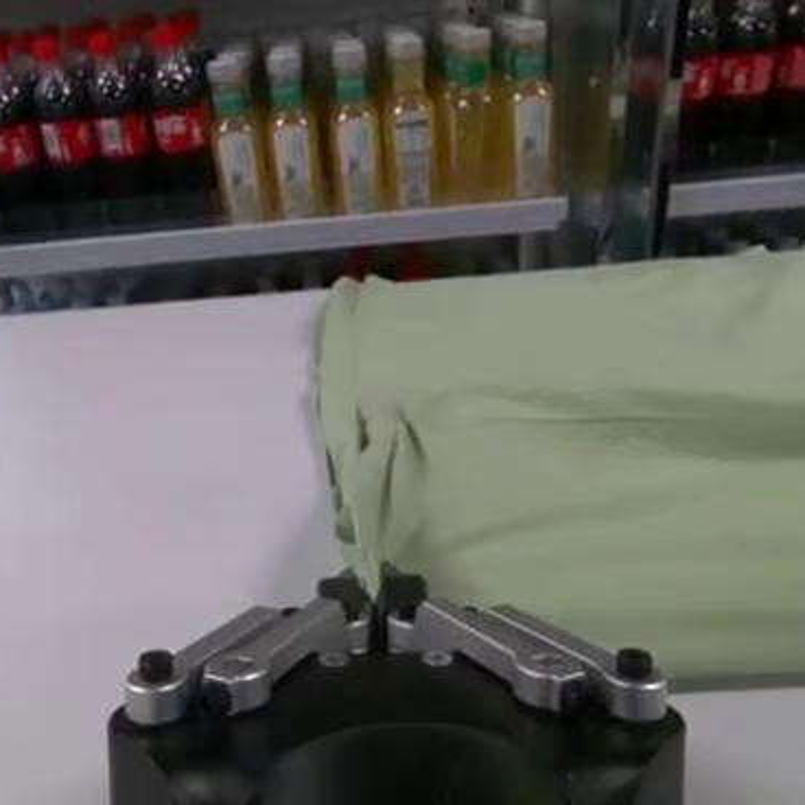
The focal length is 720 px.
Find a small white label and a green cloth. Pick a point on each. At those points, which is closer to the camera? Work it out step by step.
Small white label: pixel (532, 110), depth ≈ 86.0 cm
Green cloth: pixel (687, 453), depth ≈ 28.1 cm
Depths: 28.1 < 86.0
Answer: green cloth
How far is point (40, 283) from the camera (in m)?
1.235
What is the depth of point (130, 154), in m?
0.885
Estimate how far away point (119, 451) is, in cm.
32.3
